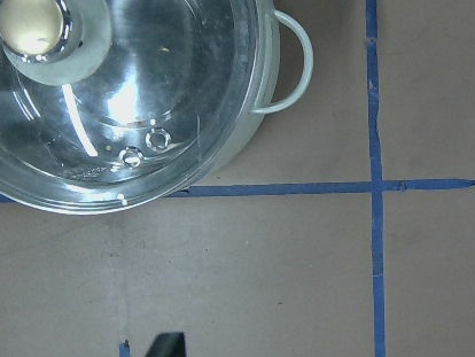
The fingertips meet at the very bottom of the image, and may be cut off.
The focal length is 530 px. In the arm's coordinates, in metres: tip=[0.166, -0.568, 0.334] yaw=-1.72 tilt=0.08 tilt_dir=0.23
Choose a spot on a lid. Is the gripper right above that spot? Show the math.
Lid: pixel (98, 28)
Where the gripper would land: (333, 203)
Error right in the image ≈ -0.139 m
Error up in the image ≈ 0.131 m
Image right, in the arm's axes = (cos(yaw), sin(yaw)) = (cos(-1.72), sin(-1.72)) = (-0.149, -0.989)
Image up, in the arm's axes = (-sin(yaw), cos(yaw)) = (0.989, -0.149)
Move = error right × image right + error up × image up = -0.139 × (-0.149, -0.989) + 0.131 × (0.989, -0.149) = (0.150, 0.118) m
Goal = tip + move = (0.166, -0.568) + (0.150, 0.118) = (0.316, -0.450) m
Distance to move = √(0.150² + 0.118²) = 0.191 m
Lined up (within 0.02 m)? 0.191 ≥ 0.02, so no
